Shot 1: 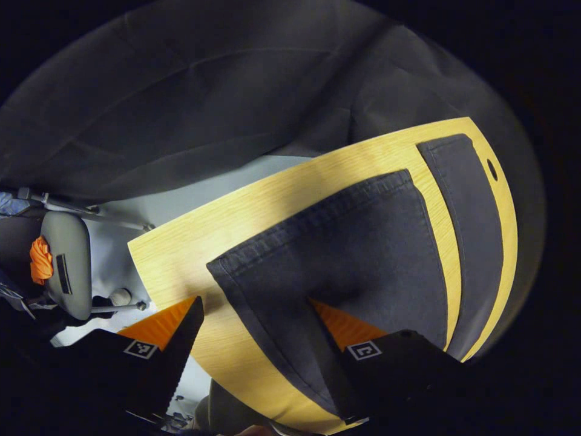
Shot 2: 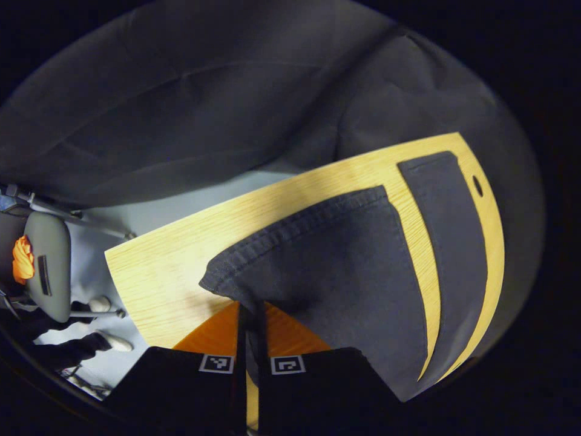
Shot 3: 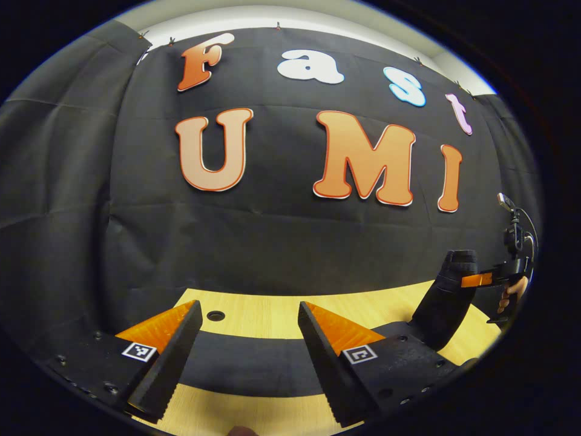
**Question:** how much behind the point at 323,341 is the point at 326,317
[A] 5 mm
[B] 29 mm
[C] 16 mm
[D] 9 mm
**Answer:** [B] 29 mm

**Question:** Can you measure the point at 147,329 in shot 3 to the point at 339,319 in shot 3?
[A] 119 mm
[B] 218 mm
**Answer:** [A] 119 mm

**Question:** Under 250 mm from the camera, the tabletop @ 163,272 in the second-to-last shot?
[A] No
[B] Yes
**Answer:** [B] Yes

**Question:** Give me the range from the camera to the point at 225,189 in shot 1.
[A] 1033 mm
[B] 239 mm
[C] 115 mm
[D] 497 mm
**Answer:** [A] 1033 mm

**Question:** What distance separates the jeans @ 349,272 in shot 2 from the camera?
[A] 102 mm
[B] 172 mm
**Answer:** [B] 172 mm

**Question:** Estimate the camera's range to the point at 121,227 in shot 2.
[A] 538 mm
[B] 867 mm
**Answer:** [B] 867 mm

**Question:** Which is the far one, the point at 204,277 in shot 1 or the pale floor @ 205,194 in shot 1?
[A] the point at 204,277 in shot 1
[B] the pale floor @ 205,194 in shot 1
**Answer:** [B] the pale floor @ 205,194 in shot 1

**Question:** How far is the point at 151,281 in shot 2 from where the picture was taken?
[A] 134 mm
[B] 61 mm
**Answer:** [A] 134 mm

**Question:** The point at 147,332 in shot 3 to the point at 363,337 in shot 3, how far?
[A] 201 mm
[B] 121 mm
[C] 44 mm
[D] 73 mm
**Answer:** [B] 121 mm

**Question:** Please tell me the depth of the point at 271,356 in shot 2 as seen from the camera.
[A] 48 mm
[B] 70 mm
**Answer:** [B] 70 mm

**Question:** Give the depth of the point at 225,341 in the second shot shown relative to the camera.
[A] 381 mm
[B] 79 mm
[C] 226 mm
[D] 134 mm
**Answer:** [B] 79 mm

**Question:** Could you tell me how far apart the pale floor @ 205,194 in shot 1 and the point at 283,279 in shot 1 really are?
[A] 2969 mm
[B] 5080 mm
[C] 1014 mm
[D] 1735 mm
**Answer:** [C] 1014 mm

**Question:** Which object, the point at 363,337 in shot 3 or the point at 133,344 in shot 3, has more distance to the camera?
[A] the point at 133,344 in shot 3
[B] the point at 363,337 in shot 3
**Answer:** [B] the point at 363,337 in shot 3

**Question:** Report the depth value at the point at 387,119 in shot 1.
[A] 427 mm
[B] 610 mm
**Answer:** [B] 610 mm

